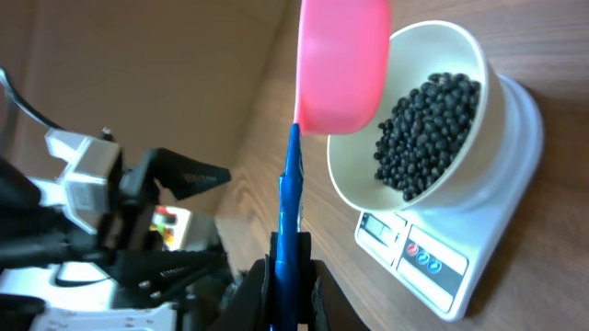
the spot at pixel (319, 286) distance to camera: 7.3 centimeters.
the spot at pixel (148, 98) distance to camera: 86.5 centimeters.
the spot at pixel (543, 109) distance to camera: 24.5 centimeters.
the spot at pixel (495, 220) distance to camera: 23.6 centimeters.
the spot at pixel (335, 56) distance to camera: 12.6 centimeters.
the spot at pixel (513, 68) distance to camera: 27.3 centimeters.
